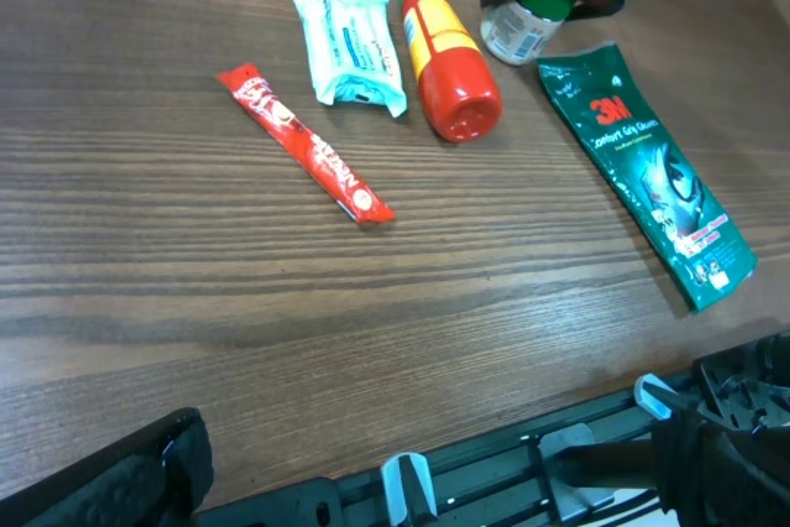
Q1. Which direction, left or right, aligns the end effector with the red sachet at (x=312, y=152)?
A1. left

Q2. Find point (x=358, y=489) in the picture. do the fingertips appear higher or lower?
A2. higher

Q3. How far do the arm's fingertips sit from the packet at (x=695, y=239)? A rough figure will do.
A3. 44 centimetres

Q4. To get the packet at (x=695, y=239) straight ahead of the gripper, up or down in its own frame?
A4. down

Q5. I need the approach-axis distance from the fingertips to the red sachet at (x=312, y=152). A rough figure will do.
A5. 26 centimetres

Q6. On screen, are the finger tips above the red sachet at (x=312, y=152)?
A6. no

